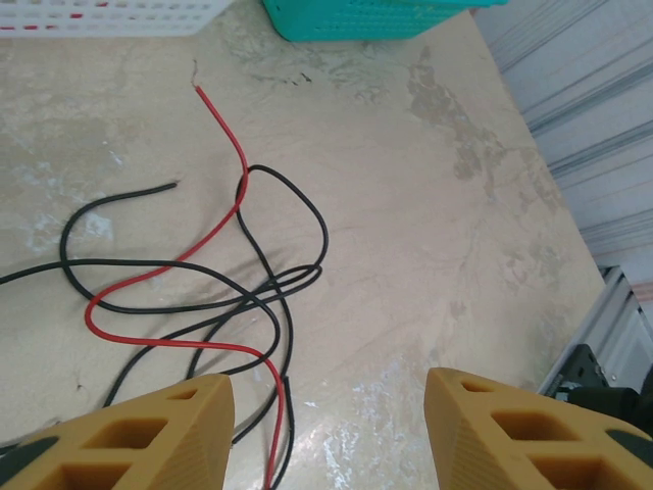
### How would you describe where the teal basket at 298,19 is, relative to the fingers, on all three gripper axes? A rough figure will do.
2 cm left, 9 cm up and 30 cm forward in the hand's frame.

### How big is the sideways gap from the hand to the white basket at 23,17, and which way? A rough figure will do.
16 cm left, approximately.

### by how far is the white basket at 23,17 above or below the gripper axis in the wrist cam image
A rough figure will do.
You need 9 cm up.

